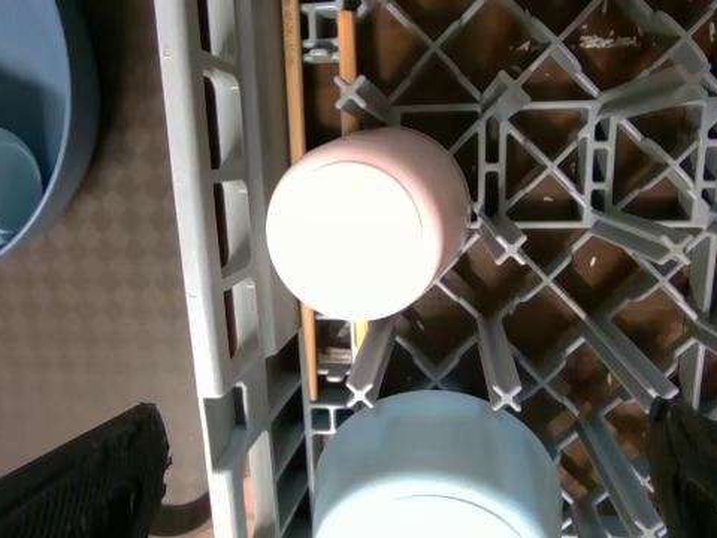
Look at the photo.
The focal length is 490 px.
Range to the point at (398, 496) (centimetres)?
18.2 centimetres
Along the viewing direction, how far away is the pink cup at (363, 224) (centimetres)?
14.7 centimetres
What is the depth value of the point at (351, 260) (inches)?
5.9 inches
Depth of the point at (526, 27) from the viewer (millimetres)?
214 millimetres
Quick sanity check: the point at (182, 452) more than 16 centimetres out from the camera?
yep
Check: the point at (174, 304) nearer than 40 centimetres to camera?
yep
